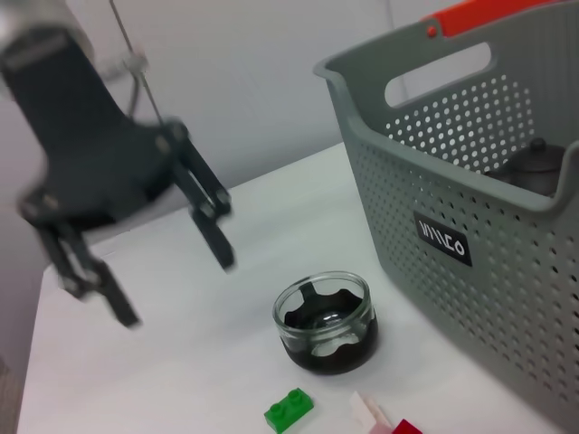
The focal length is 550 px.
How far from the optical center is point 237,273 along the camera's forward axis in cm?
57.7

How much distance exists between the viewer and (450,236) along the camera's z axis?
0.323 meters

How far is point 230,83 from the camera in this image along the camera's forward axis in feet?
2.559

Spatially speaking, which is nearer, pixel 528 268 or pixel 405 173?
pixel 528 268

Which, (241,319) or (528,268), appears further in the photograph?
(241,319)

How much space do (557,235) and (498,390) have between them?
0.491ft

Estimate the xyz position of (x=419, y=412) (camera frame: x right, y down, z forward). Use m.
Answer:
(0.079, 0.122, 0.351)

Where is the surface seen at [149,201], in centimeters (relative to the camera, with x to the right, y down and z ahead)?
(-8.2, -1.1, 31.0)

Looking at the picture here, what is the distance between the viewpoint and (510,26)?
488mm

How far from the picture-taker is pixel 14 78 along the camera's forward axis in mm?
306

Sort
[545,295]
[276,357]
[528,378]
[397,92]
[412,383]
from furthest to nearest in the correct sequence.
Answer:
[397,92]
[276,357]
[412,383]
[528,378]
[545,295]

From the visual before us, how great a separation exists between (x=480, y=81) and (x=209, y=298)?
0.330 metres

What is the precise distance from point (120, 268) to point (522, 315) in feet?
1.665

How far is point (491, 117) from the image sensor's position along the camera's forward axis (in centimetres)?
52.2

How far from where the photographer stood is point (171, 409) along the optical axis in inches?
16.73

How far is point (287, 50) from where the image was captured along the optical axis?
0.787 meters

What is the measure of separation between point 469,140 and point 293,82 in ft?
1.164
